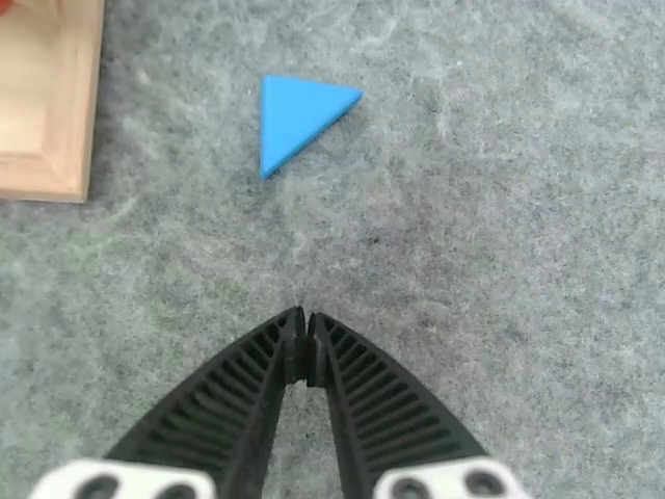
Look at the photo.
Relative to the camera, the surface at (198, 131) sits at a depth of 158 millimetres.
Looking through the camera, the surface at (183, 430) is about 87 millimetres away.
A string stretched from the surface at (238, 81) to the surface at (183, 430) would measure 120 millimetres.
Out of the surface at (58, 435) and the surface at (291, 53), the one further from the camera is the surface at (291, 53).
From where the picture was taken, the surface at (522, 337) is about 182 millimetres away.
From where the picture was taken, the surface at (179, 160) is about 155 millimetres away.
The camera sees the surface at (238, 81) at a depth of 165 millimetres.
